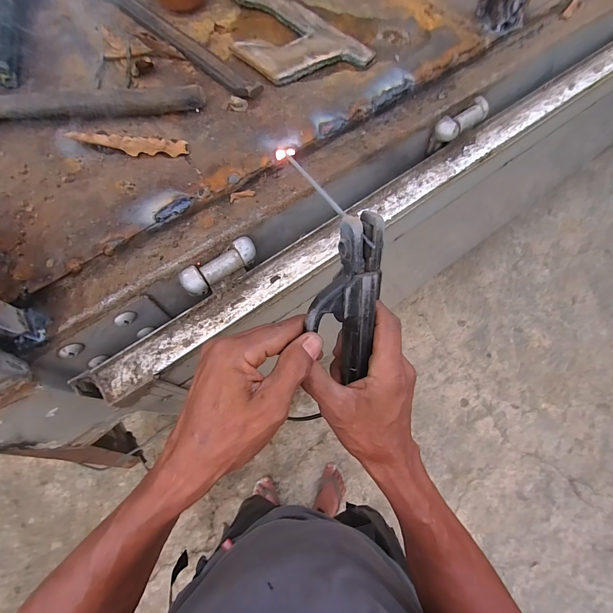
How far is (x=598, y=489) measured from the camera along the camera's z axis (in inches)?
53.29

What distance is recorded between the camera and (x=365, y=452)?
0.265m

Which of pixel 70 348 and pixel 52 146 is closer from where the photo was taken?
pixel 70 348

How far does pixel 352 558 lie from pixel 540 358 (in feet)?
5.246

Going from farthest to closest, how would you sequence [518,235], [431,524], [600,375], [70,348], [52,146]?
[518,235], [600,375], [52,146], [70,348], [431,524]

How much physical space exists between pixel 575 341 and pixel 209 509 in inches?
72.00

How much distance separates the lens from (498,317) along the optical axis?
5.271ft

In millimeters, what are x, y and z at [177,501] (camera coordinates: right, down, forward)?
(-86, 130, 205)

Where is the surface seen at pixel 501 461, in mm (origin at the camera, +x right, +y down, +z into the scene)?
(828, 661, 1374)

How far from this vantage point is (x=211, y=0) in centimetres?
47.9

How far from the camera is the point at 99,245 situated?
304 millimetres

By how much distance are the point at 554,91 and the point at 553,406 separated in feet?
4.727

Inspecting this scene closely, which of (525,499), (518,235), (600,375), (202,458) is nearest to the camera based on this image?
(202,458)

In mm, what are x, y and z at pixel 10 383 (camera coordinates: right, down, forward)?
(-264, 69, 272)

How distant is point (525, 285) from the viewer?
5.598 feet

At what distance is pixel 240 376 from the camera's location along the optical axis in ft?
0.683

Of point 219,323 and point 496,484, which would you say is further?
point 496,484

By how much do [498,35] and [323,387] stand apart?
0.533m

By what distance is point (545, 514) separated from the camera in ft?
4.257

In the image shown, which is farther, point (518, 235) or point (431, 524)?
point (518, 235)

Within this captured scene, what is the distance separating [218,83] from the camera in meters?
0.396

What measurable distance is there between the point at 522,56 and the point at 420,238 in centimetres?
138.0

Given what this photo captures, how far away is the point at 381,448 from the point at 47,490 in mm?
1728
